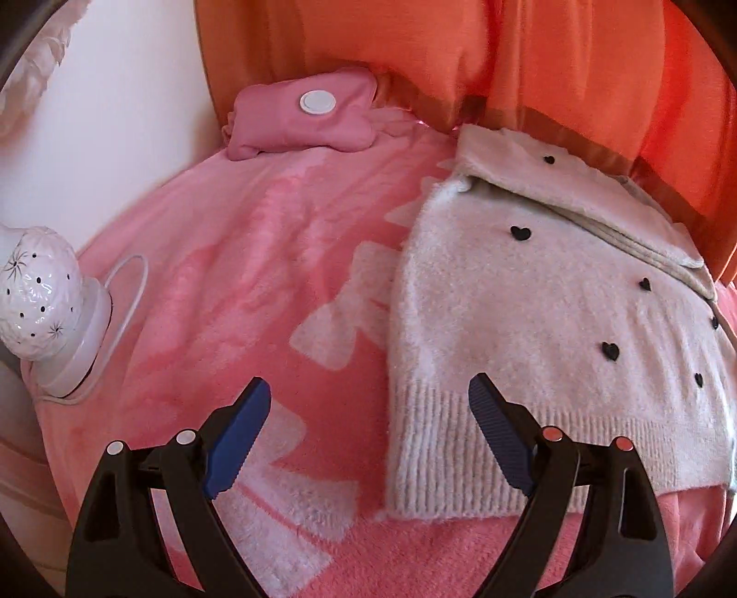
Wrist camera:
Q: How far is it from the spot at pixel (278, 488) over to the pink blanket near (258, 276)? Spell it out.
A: fourteen centimetres
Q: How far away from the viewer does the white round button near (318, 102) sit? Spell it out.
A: thirty-one centimetres
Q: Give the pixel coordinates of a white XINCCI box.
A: not found
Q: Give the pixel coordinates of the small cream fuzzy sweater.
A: (543, 331)
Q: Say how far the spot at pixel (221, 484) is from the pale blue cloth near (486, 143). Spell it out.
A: not found
